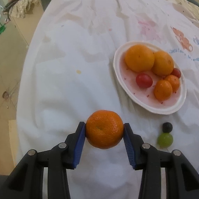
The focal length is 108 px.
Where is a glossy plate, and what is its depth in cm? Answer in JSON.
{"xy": [138, 101], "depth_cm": 18.3}
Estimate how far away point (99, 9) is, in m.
0.300
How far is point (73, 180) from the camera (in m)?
0.132
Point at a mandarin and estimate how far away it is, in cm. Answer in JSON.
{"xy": [104, 129], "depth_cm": 10.7}
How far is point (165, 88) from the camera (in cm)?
19.0
